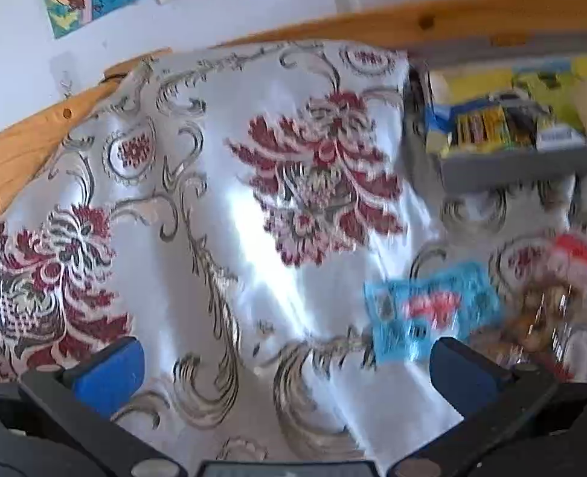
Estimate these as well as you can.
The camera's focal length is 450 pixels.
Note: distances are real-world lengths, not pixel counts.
The Euclidean distance from pixel 226,123 to pixel 459,288 measures 25cm.
The z-distance from the camera to pixel 285,80 is 43cm.
Along the optical axis, pixel 226,123 lies beyond pixel 459,288 by 11cm.
For pixel 76,385 versus pixel 410,345, the deeper object is pixel 410,345.
Pixel 566,393 and pixel 76,385 sit about 11cm from each other.
From the lens, pixel 359,39 is about 55cm away.
The z-distance from the camera to pixel 566,393 is 8cm.
